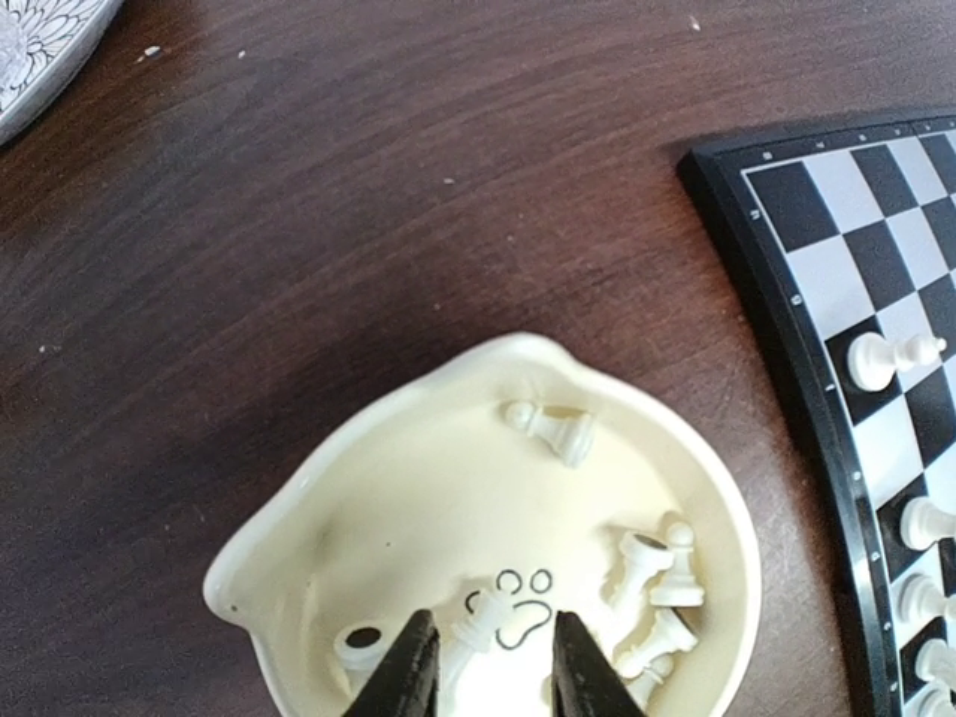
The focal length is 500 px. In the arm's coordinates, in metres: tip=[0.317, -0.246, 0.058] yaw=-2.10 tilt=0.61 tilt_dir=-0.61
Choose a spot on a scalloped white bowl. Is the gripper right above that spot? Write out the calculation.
Scalloped white bowl: at (426, 499)
Spot straight below the gripper: (489, 587)
Error right in the image ≈ -0.017 m
Error up in the image ≈ 0.026 m
Image right, in the arm's axes = (cos(yaw), sin(yaw)) = (cos(-2.10), sin(-2.10)) = (-0.505, -0.863)
Image up, in the arm's axes = (-sin(yaw), cos(yaw)) = (0.863, -0.505)
Move = error right × image right + error up × image up = -0.017 × (-0.505, -0.863) + 0.026 × (0.863, -0.505) = (0.031, 0.002) m
Target = tip + move = (0.317, -0.246) + (0.031, 0.002) = (0.348, -0.244) m
Length of the move = √(0.031² + 0.002²) = 0.031 m
Lined up (within 0.02 m)? 0.031 ≥ 0.02, so no
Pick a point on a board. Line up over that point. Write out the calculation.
Board: at (828, 215)
Spot straight below the gripper: (489, 587)
Error right in the image ≈ 0.124 m
Error up in the image ≈ 0.120 m
Image right, in the arm's axes = (cos(yaw), sin(yaw)) = (cos(-2.10), sin(-2.10)) = (-0.505, -0.863)
Image up, in the arm's axes = (-sin(yaw), cos(yaw)) = (0.863, -0.505)
Move = error right × image right + error up × image up = 0.124 × (-0.505, -0.863) + 0.120 × (0.863, -0.505) = (0.041, -0.168) m
Target = tip + move = (0.317, -0.246) + (0.041, -0.168) = (0.358, -0.414) m
Length of the move = √(0.041² + (-0.168)²) = 0.173 m
Lined up before the move (within 0.02 m)? 0.173 ≥ 0.02, so no
